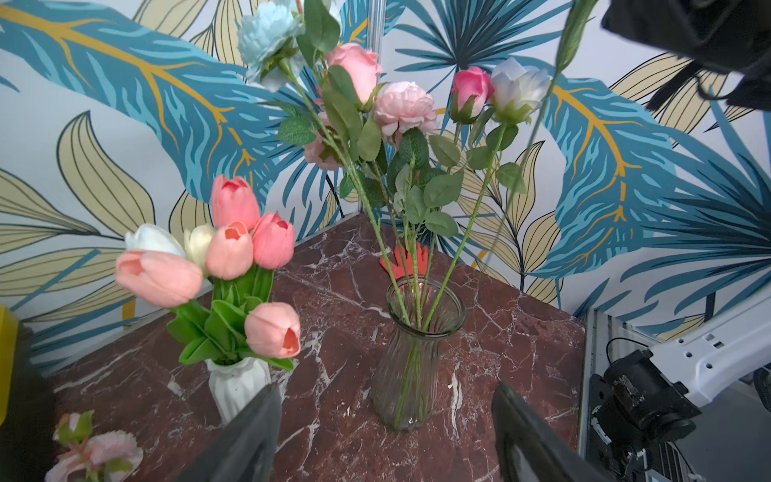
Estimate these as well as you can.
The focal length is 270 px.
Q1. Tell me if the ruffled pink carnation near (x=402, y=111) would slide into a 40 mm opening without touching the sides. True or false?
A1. false

